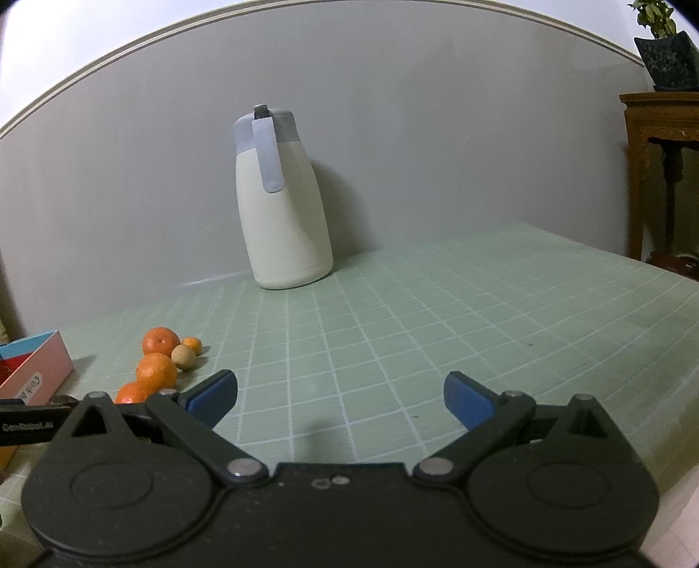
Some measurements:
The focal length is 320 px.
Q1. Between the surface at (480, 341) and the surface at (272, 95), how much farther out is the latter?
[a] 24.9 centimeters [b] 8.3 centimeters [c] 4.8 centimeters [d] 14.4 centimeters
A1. [a] 24.9 centimeters

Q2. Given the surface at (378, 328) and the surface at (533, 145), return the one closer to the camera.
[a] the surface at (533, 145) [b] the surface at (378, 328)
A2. [b] the surface at (378, 328)

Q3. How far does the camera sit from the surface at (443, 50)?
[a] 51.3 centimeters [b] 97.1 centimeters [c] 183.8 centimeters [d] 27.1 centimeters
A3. [a] 51.3 centimeters

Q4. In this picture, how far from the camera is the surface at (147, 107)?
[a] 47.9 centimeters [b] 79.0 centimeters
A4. [a] 47.9 centimeters

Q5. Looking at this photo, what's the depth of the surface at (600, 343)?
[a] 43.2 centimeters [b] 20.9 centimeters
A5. [b] 20.9 centimeters

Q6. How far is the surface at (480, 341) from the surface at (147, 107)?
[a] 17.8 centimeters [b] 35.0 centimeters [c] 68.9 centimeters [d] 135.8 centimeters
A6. [c] 68.9 centimeters

